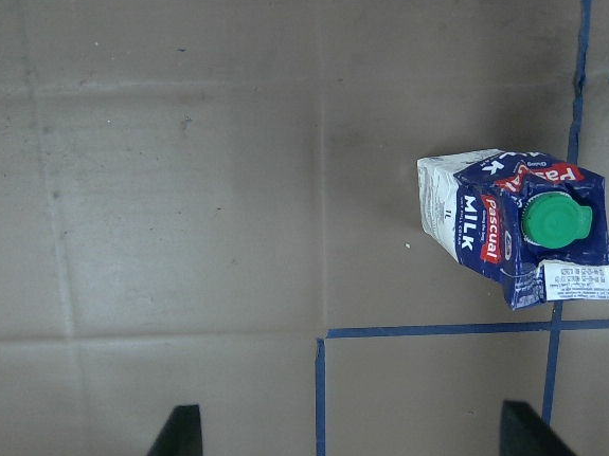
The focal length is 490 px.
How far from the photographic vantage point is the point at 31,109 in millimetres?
442

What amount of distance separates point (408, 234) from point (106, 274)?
0.953ft

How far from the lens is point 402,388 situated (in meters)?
0.500

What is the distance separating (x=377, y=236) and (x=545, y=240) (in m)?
0.201

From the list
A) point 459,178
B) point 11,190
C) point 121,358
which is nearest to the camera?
point 459,178

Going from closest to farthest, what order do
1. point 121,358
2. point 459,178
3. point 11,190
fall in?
1. point 459,178
2. point 11,190
3. point 121,358

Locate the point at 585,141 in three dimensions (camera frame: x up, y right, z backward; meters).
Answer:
(0.080, 0.258, -0.450)

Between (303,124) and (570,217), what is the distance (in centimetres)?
24.4

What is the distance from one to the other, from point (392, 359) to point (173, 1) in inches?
15.28

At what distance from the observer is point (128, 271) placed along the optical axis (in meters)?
0.472

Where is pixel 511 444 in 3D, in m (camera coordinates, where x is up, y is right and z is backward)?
(-0.060, 0.057, -0.135)

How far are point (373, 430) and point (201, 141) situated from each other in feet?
1.111

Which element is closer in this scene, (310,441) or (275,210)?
(275,210)

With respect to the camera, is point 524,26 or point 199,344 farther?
point 199,344

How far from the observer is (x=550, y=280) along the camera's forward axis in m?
0.291

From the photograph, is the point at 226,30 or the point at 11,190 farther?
the point at 11,190

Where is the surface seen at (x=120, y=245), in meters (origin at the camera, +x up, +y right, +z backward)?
(-0.017, -0.174, -0.467)

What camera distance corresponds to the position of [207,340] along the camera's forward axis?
487 mm

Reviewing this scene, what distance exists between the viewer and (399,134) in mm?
448

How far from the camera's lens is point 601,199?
0.274 m

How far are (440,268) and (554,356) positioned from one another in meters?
0.155

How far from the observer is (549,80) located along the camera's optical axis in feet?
1.439

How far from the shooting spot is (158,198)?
1.503 feet
